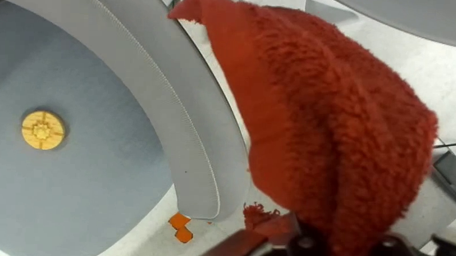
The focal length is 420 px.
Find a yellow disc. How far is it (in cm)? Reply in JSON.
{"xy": [42, 130], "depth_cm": 75.6}
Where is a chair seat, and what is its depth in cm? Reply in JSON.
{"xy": [2, 193], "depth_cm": 80.9}
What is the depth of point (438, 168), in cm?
128.0
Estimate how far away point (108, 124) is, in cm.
78.6
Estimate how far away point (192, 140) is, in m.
0.430
